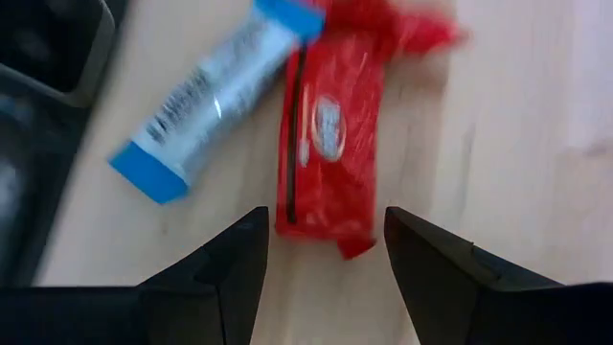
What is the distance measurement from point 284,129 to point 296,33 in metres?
0.04

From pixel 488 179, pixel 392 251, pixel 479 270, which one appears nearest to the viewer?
pixel 479 270

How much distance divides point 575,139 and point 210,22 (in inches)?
6.36

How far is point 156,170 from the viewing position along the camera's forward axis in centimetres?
11.2

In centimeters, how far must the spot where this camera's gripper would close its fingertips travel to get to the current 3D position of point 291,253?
2.2

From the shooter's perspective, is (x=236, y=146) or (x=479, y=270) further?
(x=236, y=146)

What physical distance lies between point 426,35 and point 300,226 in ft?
0.27

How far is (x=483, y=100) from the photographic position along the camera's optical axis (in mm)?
129

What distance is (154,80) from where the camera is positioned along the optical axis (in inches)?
5.21

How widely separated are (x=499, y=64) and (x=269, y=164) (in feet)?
0.35

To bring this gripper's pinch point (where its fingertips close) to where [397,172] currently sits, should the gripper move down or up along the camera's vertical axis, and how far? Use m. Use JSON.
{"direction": "up", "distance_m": 0.018}

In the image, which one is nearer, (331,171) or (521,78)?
(331,171)

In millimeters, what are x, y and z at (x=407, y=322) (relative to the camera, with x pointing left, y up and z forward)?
(-37, -55, 113)

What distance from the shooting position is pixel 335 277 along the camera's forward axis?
11.7 cm

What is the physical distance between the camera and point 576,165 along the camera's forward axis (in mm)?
123

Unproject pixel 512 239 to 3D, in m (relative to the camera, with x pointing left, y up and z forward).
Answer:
(-0.079, -0.026, 0.118)

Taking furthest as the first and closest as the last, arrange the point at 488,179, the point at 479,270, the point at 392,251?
the point at 488,179, the point at 392,251, the point at 479,270

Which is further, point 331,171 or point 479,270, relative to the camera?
point 331,171

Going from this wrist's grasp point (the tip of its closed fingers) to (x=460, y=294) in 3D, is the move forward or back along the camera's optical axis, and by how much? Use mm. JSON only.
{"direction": "back", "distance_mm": 42}

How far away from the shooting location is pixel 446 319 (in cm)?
7.3

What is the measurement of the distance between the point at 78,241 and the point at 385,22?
0.14 m

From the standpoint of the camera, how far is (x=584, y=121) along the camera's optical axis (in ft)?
0.41

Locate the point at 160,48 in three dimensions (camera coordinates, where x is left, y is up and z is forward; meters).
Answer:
(0.064, 0.054, 0.136)

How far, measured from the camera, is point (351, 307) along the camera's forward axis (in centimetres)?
11.5

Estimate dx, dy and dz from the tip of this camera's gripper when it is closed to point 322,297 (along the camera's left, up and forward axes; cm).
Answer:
(0.4, -2.8, 0.7)

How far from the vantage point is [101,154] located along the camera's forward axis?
0.414 feet
